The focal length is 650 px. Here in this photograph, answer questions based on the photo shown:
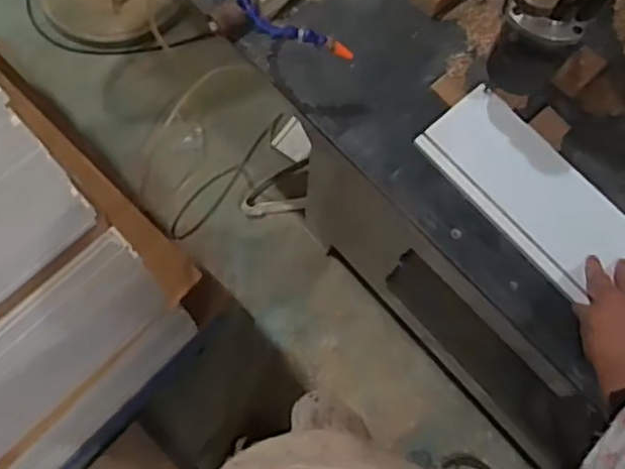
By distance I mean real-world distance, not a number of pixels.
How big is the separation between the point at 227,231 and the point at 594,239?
3.080 feet

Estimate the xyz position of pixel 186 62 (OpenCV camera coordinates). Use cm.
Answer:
(-32.6, -44.7, 163.0)

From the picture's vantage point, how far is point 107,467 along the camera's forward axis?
4.537ft

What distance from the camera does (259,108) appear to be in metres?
1.525

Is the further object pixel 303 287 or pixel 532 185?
pixel 303 287

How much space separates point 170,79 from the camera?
165.7cm

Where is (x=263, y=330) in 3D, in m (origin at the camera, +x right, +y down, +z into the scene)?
(-0.110, 0.202, 1.461)

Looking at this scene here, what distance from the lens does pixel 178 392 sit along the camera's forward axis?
1.398m

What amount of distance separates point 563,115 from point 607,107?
0.061 m

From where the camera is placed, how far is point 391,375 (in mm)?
1468

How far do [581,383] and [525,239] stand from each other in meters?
0.159

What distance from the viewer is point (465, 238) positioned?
0.749 m

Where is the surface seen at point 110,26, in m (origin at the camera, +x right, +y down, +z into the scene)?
(-0.504, -0.519, 1.564)

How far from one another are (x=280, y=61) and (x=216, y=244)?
79.0 centimetres

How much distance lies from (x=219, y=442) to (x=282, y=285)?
348 millimetres

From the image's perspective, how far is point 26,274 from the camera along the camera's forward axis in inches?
21.70

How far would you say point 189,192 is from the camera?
1508 millimetres

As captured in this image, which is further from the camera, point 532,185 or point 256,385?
point 256,385

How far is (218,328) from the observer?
1.423 metres

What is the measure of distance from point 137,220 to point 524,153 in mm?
541
